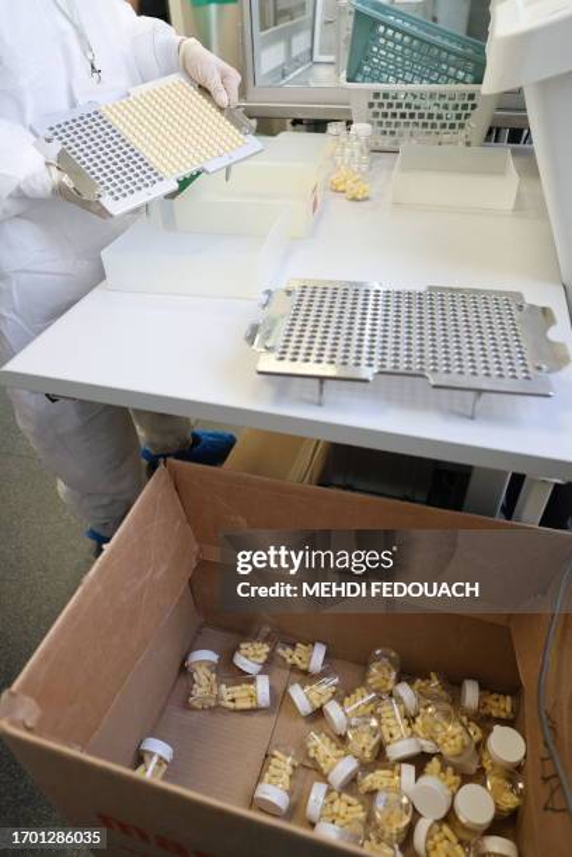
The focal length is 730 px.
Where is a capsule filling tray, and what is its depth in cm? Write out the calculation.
Position in the image: (146, 142)
Opposite edges: (48, 156), (247, 128)
Size in pixels = √((247 - 48)² + (156 - 128)²) = 201 px
Physical size ≈ 28.2 cm
Distance = focal length · physical size / size in pixels = 730 · 28.2 / 201 = 102.4 cm
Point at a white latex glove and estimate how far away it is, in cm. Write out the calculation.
Position in the image: (210, 73)
Opposite edges: (182, 42), (237, 102)
Size in pixels = √((237 - 182)² + (102 - 42)²) = 81 px
Physical size ≈ 13.4 cm
Distance = focal length · physical size / size in pixels = 730 · 13.4 / 81 = 120.8 cm
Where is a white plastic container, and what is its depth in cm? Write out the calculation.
Position in the image: (201, 249)
Opposite edges: (104, 262), (286, 237)
Size in pixels = √((286 - 104)² + (262 - 237)²) = 184 px
Physical size ≈ 27.3 cm
Distance = focal length · physical size / size in pixels = 730 · 27.3 / 184 = 108.3 cm
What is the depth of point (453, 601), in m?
1.03
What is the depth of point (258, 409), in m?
0.86
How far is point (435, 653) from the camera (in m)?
1.14
